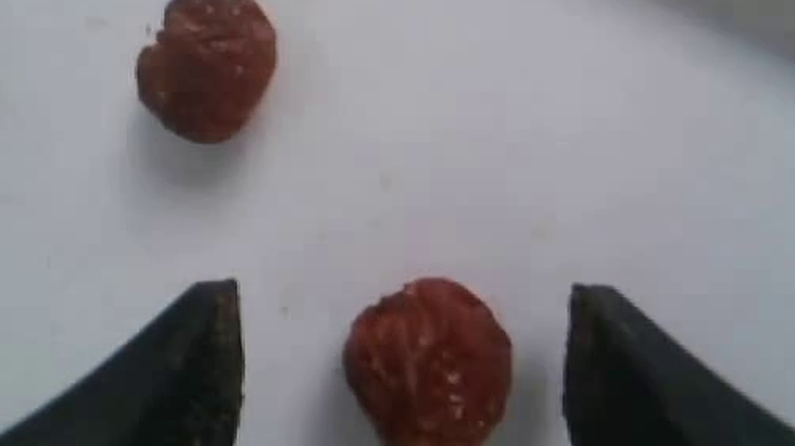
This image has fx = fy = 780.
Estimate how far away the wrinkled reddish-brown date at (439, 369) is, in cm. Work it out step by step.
Actual size: about 2.5 cm
Edge pixels: (366, 412), (504, 332)
Size in pixels = sqrt((504 - 366)^2 + (412 - 332)^2) = 160 px
Depth = focal length * actual size / size in pixels = 780 * 2.5 / 160 = 12.2 cm
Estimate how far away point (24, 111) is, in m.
0.141
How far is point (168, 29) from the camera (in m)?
0.116
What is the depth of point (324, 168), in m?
0.136
